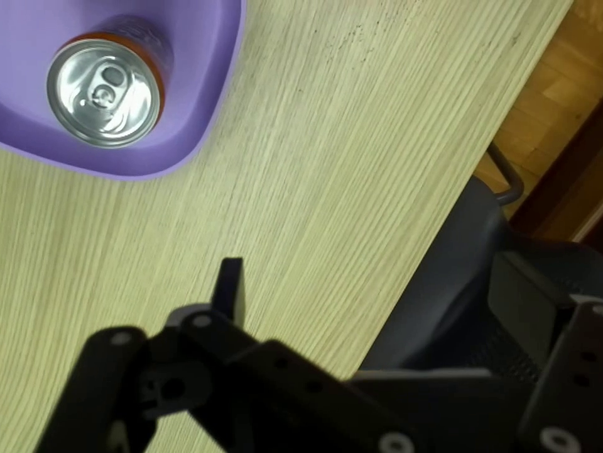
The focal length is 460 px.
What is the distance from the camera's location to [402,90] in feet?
1.181

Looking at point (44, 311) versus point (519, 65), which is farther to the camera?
point (44, 311)

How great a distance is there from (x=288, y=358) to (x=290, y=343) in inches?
15.07

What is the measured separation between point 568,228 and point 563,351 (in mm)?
1312

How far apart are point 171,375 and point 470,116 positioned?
0.339 metres

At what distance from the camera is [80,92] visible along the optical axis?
8.50 inches

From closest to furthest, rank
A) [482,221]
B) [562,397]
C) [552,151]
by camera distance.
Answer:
[562,397], [482,221], [552,151]

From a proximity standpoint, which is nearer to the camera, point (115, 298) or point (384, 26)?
point (384, 26)

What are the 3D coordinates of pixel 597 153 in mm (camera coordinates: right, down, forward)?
(746, -183, 1200)

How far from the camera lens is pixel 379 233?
419 mm

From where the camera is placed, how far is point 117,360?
99 millimetres

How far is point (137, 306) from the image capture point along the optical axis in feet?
1.364

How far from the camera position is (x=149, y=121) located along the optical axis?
0.757ft

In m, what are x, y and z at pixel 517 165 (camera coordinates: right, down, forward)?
(0.583, -0.164, 1.275)

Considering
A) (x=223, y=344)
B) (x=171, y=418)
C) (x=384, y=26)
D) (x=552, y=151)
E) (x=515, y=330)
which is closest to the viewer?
(x=223, y=344)

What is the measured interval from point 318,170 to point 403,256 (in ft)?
0.404

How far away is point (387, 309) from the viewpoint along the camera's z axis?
464 mm

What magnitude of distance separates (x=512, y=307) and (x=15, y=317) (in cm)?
41.3

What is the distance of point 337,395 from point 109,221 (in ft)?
1.092

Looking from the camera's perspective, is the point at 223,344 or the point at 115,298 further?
the point at 115,298

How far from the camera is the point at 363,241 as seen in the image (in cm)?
42.0

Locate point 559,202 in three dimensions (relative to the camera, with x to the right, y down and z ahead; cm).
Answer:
(68.6, -6.3, 126.2)

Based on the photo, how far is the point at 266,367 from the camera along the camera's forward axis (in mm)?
91
